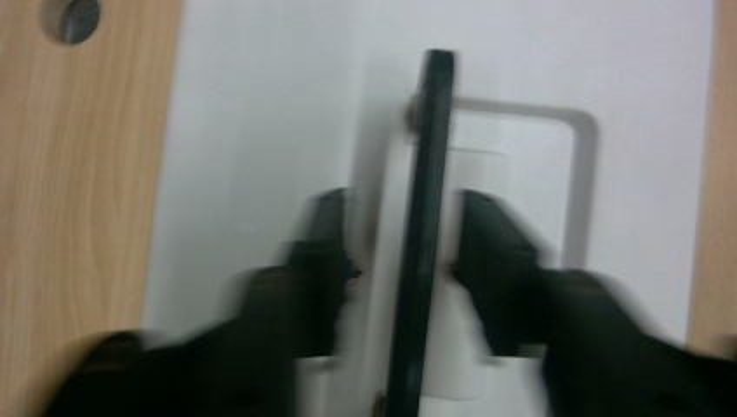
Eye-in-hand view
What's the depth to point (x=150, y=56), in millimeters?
283
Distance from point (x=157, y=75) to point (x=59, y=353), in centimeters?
22.3
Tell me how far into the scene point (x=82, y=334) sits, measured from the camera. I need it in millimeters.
282
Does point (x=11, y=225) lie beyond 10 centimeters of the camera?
Yes
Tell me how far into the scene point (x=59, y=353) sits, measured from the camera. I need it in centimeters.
28.3
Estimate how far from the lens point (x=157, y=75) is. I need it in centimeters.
28.2
